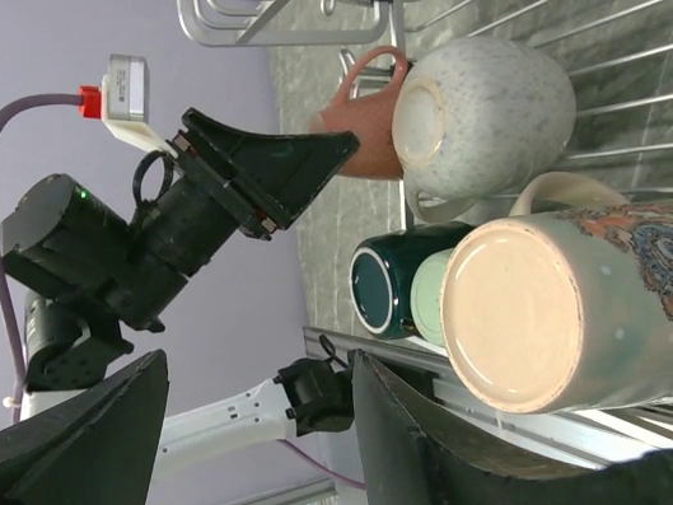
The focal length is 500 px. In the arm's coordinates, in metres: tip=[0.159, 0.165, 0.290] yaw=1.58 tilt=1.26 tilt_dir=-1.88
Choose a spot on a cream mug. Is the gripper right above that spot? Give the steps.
Cream mug: at (485, 113)
Spot straight below the gripper: (532, 304)
Error right in the picture ≈ -0.114 m
Error up in the picture ≈ 0.037 m
Picture right, in the arm's axes = (cos(yaw), sin(yaw)) = (cos(1.58), sin(1.58)) = (-0.009, 1.000)
Picture up, in the arm's axes = (-sin(yaw), cos(yaw)) = (-1.000, -0.009)
Move = error right · picture right + error up · picture up = -0.114 · (-0.009, 1.000) + 0.037 · (-1.000, -0.009) = (-0.036, -0.114) m
New position = tip + move = (0.159, 0.165) + (-0.036, -0.114) = (0.123, 0.051) m
Distance to move = √((-0.036)² + (-0.114)²) = 0.120 m
Lined up (within 0.02 m)? 0.120 ≥ 0.02, so no
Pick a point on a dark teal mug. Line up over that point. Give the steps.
Dark teal mug: at (386, 261)
Spot straight below the gripper: (532, 304)
Error right in the picture ≈ -0.173 m
Error up in the picture ≈ -0.078 m, after correcting for the viewing angle (in raw pixels, the point is above the landing spot)
Picture right, in the arm's axes = (cos(yaw), sin(yaw)) = (cos(1.58), sin(1.58)) = (-0.009, 1.000)
Picture up, in the arm's axes = (-sin(yaw), cos(yaw)) = (-1.000, -0.009)
Move = error right · picture right + error up · picture up = -0.173 · (-0.009, 1.000) + (-0.078) · (-1.000, -0.009) = (0.080, -0.172) m
New position = tip + move = (0.159, 0.165) + (0.080, -0.172) = (0.239, -0.007) m
Distance to move = √(0.080² + (-0.172)²) = 0.190 m
Already lined up (within 0.02 m)? 0.190 ≥ 0.02, so no
